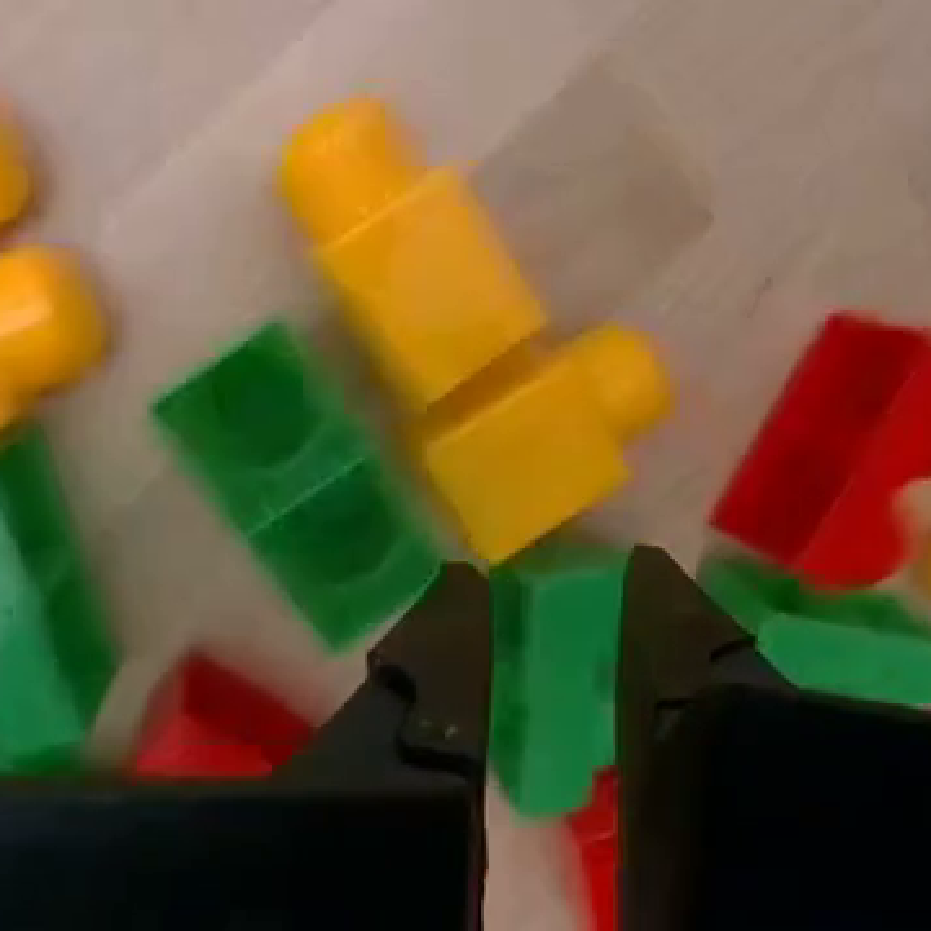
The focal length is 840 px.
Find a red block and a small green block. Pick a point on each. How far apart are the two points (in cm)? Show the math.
Red block: at (870, 425), depth ≈ 19.1 cm
Small green block: at (554, 590), depth ≈ 18.5 cm
Difference across the image ≈ 8.3 cm
Depth difference = 19.1 - 18.5 = 0.6 cm
Distance = √(difference across the image² + depth difference²) = √(8.3² + 0.6²) = 8.3 cm
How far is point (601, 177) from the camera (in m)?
0.195
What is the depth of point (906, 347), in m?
0.191
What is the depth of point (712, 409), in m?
0.216
